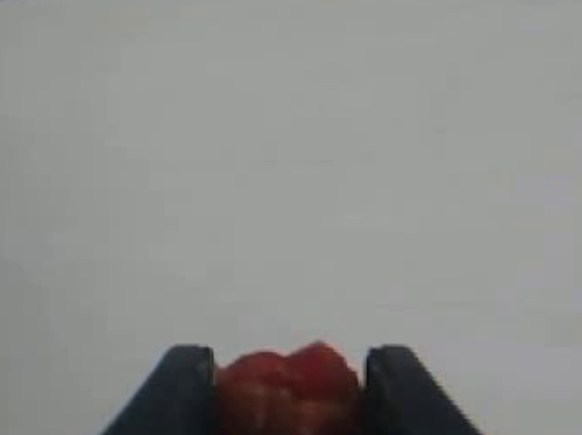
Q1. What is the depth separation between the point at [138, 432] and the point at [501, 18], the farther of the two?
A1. 210 mm

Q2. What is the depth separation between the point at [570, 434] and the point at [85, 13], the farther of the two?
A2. 131 mm

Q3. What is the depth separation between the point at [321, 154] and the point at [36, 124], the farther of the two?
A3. 72 mm

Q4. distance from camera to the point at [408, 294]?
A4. 300 mm

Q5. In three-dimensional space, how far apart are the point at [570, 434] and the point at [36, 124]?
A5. 264 mm

